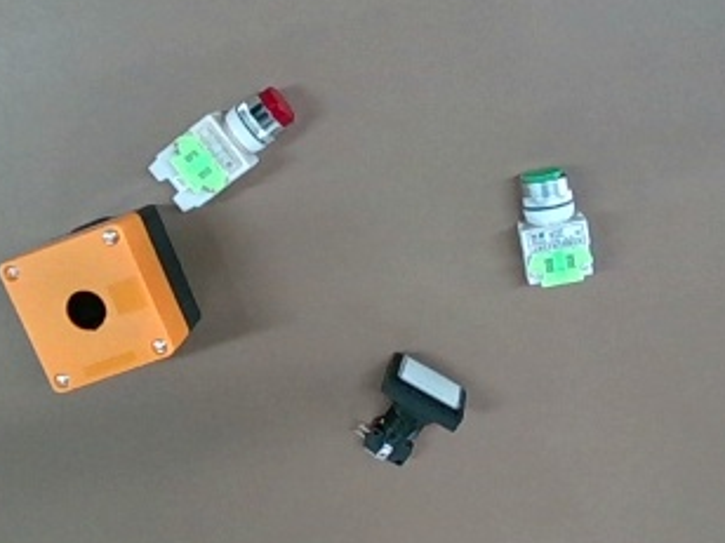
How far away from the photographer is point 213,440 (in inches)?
22.63

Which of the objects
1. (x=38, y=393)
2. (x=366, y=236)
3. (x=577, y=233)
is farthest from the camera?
(x=38, y=393)

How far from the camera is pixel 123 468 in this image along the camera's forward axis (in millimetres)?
584

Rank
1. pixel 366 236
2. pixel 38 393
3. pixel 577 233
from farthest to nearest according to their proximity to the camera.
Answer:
pixel 38 393, pixel 366 236, pixel 577 233

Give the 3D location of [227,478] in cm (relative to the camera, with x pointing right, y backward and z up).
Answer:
(-8.3, -58.0, -12.9)

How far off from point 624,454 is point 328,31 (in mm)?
311

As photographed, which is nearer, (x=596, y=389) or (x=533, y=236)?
(x=533, y=236)

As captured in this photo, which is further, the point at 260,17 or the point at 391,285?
the point at 391,285

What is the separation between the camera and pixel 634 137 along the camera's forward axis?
510 mm

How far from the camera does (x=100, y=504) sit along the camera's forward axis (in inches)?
23.26

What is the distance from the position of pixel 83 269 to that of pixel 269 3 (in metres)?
0.18

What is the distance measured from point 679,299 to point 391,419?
0.18 m

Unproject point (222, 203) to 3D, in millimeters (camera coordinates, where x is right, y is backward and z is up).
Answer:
(-81, -537, 40)

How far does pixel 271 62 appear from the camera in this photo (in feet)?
1.69

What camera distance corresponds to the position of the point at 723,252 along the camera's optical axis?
522 mm

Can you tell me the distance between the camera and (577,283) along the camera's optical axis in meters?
0.53

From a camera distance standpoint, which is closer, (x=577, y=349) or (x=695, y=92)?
(x=695, y=92)

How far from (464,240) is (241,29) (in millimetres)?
175

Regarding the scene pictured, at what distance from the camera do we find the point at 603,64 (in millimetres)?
501

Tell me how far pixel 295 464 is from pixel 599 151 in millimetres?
265

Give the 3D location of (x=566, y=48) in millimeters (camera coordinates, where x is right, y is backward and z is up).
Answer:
(114, -500, 125)

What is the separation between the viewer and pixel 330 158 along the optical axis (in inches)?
20.69

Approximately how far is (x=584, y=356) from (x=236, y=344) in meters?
0.21
